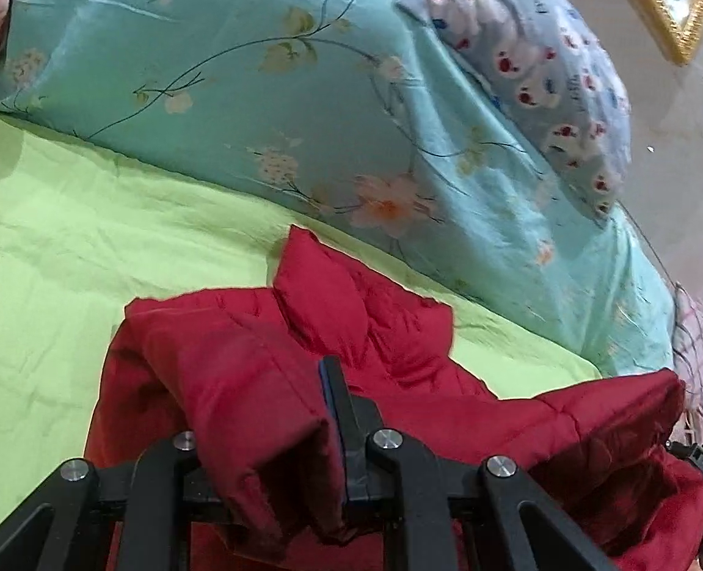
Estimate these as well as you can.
Depth of the spot at pixel 290,196 from the viewer? Looks like 45.6cm.
What is the depth value of the spot at pixel 74,425? 22.0cm or so.
The spot at pixel 428,248 is less than 100cm from camera, true? yes
The spot at pixel 488,92 — depth? The depth is 43.3cm.
Which one is farther, camera-wise: the spot at pixel 395,16 or the spot at pixel 222,492? The spot at pixel 395,16 is more distant.
Estimate depth: the spot at pixel 111,326. The camera is 28.8cm from the spot at pixel 111,326.
